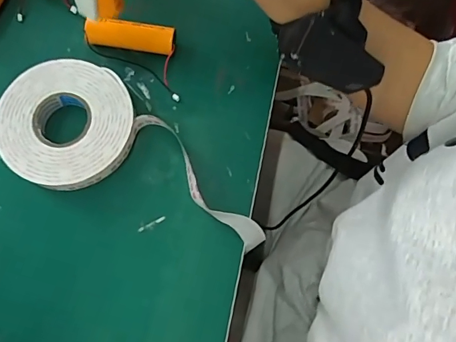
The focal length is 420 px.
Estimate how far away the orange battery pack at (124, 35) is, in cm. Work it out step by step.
Opposite edges: (84, 29), (174, 42)
Physical span ≈ 7.5 cm
Span in the image = sqrt((174 - 84)^2 + (42 - 29)^2) = 91 px
Distance = focal length * physical span / span in the image = 420 * 7.5 / 91 = 34.6 cm
